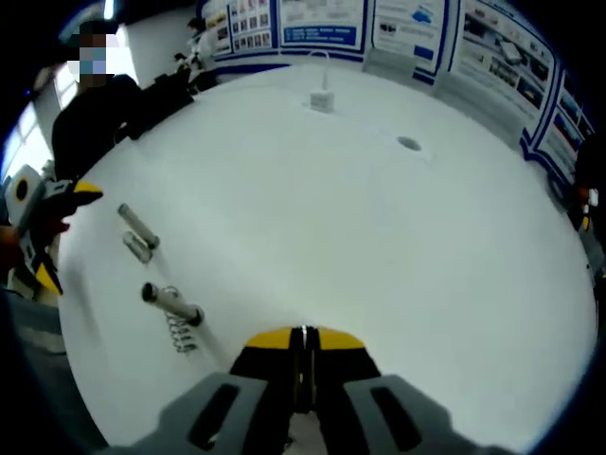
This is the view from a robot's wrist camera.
[request] quick q: the spot at (472, 238) under 13 inches from the cam? Return a boolean.
[reply] true
[request] What's the camera depth reading for the spot at (224, 170)?
[reply] 8.7 inches
[request] Is the spot at (388, 189) more remote from the camera than the spot at (259, 282)? Return a boolean.
[reply] true
[request] How far is the spot at (311, 76) beyond the spot at (170, 283) as seen from the camera?
[reply] 15.3 inches
[request] How far apart are the spot at (224, 170) and the spot at (472, 238) in real space, point to point?
[reply] 11.9 inches
[request] how far away is the spot at (431, 202) from the camera in this shot
[reply] 7.6 inches
